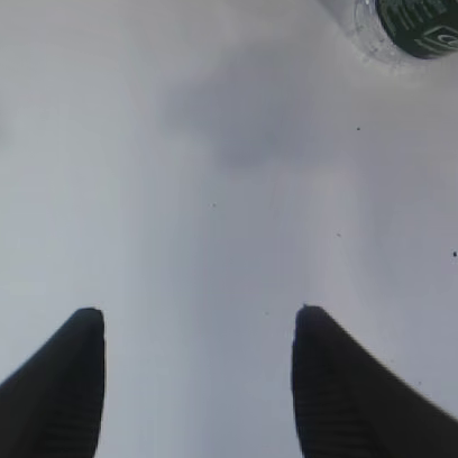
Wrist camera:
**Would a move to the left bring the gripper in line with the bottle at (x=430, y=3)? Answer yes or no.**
No

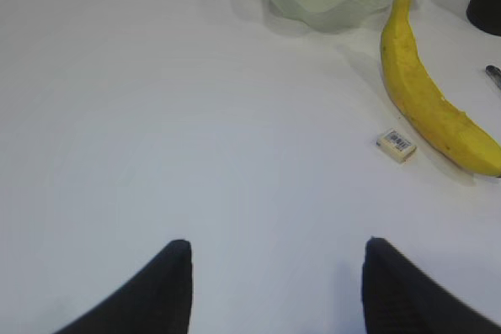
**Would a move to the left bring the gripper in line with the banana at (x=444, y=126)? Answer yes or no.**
No

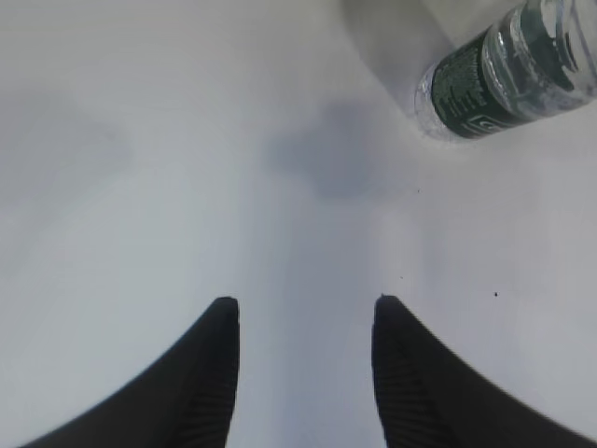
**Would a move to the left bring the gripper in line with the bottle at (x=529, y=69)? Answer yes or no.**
No

